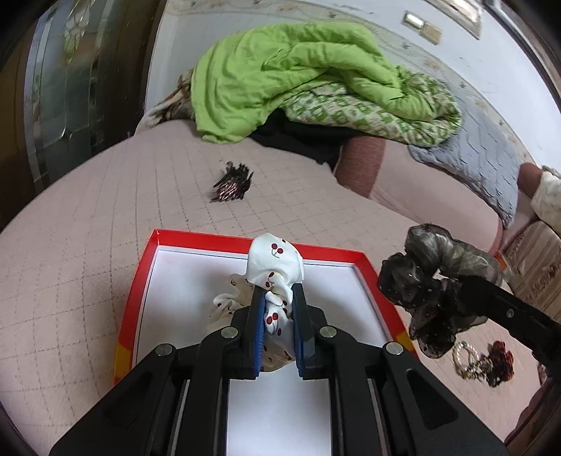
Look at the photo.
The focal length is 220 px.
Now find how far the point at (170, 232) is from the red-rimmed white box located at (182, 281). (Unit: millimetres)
Roughly 53 millimetres
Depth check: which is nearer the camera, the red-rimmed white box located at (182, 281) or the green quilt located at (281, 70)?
The red-rimmed white box
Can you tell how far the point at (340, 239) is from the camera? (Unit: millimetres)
Roughly 345 millimetres
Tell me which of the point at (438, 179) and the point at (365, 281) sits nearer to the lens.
The point at (365, 281)
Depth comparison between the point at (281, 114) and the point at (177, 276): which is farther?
The point at (281, 114)
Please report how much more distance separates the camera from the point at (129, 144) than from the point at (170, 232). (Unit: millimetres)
Roughly 184 millimetres
